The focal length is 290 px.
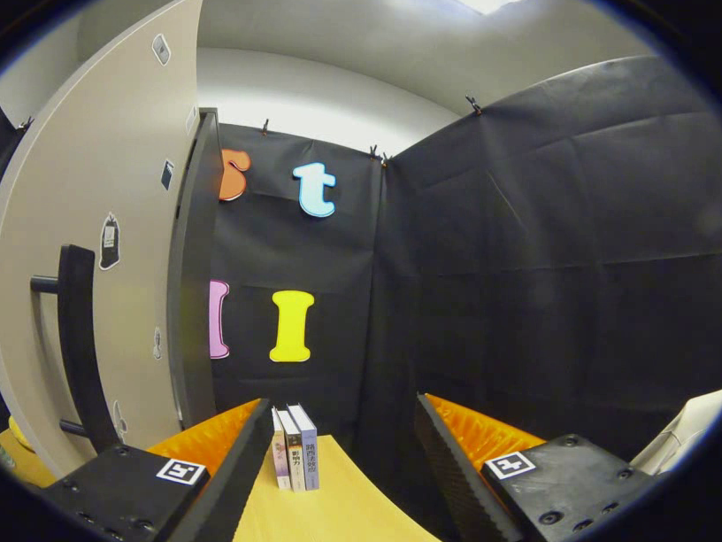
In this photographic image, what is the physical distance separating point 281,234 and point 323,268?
0.21 meters

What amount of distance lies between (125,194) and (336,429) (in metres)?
1.18

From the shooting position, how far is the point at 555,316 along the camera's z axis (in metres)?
0.51

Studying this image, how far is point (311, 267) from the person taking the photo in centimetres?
104.4

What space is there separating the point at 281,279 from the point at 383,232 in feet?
1.52

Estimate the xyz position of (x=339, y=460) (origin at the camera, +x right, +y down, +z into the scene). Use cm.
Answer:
(-5.0, 61.7, 64.7)

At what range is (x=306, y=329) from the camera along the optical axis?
1.01 meters

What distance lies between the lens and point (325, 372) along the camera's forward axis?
1.03m

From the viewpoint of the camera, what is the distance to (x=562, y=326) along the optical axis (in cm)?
48.7

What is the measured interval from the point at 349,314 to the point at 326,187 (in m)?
0.59

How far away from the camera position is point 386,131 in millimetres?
1358

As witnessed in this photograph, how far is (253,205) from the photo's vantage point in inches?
37.42

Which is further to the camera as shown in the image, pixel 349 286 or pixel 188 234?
pixel 349 286

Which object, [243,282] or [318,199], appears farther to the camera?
[318,199]

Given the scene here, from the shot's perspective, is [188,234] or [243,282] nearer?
[188,234]

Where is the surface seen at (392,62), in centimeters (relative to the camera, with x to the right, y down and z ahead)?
(21.9, -139.7, 124.2)

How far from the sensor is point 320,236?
3.525 ft
